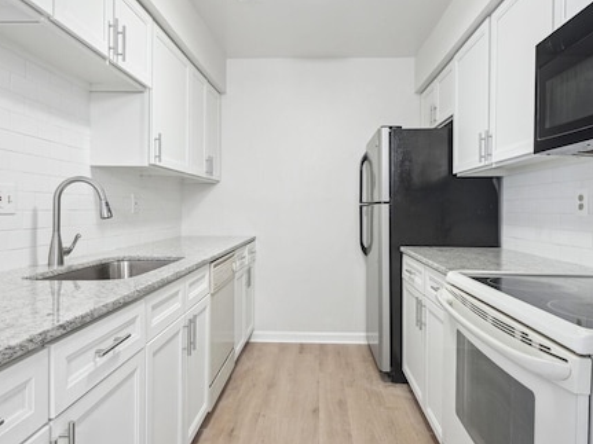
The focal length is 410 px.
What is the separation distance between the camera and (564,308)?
1.04 metres

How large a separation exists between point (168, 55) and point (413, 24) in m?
1.79

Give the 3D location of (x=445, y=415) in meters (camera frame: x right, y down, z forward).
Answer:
(0.58, 0.76, 1.59)

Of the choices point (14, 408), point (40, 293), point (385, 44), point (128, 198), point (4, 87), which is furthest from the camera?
point (385, 44)

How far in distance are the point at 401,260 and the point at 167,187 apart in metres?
1.92

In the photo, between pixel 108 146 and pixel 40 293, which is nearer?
pixel 40 293

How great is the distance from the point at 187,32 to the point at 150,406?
2255 millimetres

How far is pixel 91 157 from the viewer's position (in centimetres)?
219

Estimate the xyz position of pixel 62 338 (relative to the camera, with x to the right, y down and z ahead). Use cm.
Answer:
(-51, 26, 90)

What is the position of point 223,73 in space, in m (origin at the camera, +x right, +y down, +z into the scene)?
(-0.64, -1.30, 3.67)

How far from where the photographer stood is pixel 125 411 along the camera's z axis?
1.23 m

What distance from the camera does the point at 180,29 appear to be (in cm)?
254

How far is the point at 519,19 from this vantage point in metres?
1.85

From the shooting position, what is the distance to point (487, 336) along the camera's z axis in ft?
3.78

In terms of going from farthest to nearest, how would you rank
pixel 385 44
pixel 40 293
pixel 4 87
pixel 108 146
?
pixel 385 44, pixel 108 146, pixel 4 87, pixel 40 293

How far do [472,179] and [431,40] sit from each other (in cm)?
120

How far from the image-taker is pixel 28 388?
80 cm

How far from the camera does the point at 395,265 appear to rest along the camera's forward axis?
2726 millimetres

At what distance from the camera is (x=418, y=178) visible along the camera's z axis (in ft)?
8.94

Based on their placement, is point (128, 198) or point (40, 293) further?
point (128, 198)

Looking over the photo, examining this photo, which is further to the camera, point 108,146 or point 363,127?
point 363,127

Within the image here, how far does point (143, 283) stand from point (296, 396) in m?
1.60

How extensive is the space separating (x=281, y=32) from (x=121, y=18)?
159 centimetres
